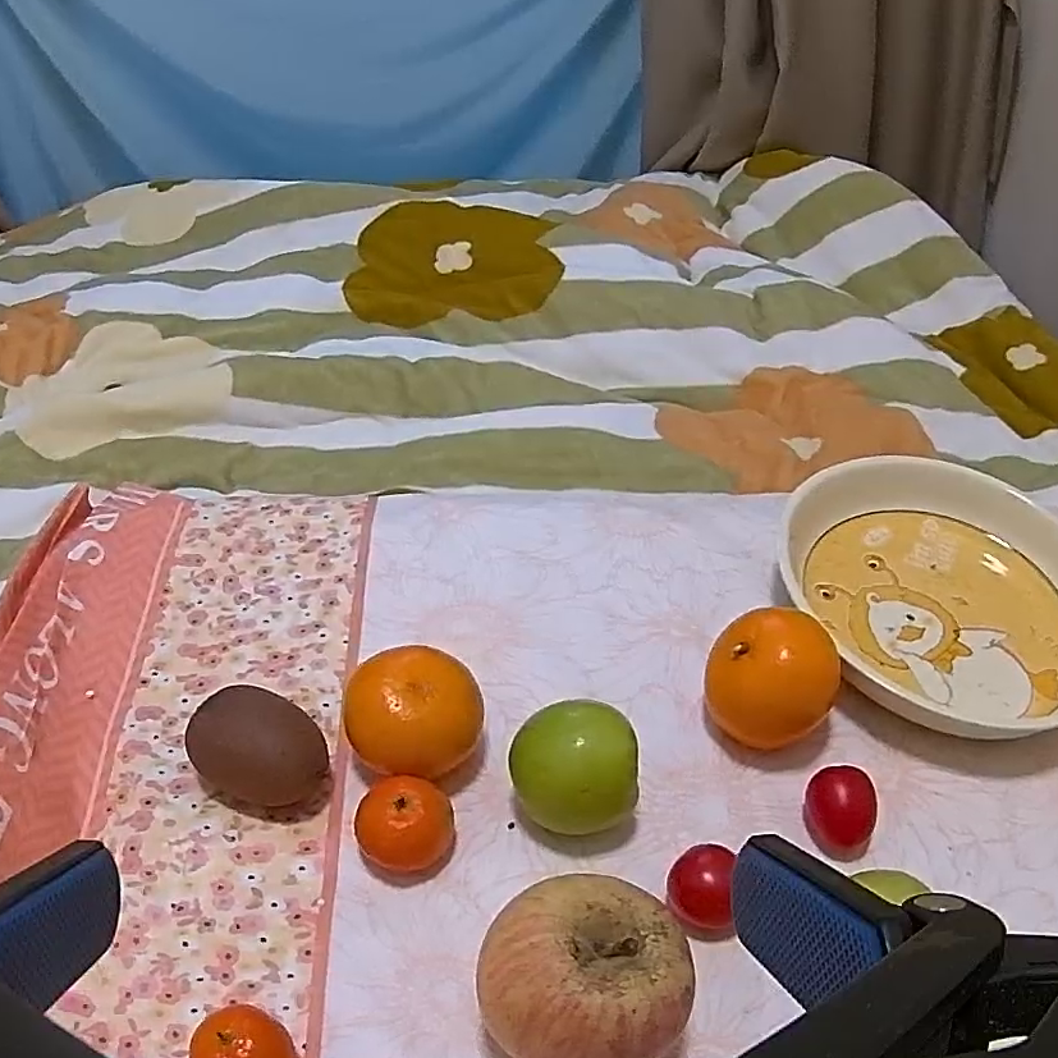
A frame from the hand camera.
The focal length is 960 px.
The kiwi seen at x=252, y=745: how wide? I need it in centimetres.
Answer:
~6.3 centimetres.
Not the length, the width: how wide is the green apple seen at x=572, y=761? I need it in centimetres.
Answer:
~4.9 centimetres.
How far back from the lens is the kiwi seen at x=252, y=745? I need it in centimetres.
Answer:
~38.7 centimetres.
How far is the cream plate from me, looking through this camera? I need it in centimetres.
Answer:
~44.7 centimetres.
